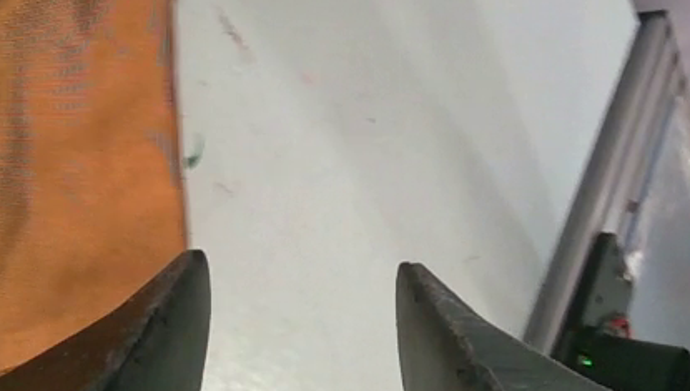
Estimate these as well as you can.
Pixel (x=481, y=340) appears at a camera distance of 99 millimetres.
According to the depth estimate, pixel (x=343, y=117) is 296 millimetres from the camera.
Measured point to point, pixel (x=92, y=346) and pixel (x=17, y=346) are 99 millimetres apart.
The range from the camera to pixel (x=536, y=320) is 445 millimetres.
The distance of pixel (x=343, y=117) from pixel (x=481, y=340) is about 205 millimetres.
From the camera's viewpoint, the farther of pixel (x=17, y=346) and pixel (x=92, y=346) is pixel (x=17, y=346).
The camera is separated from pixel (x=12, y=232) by 173 millimetres.
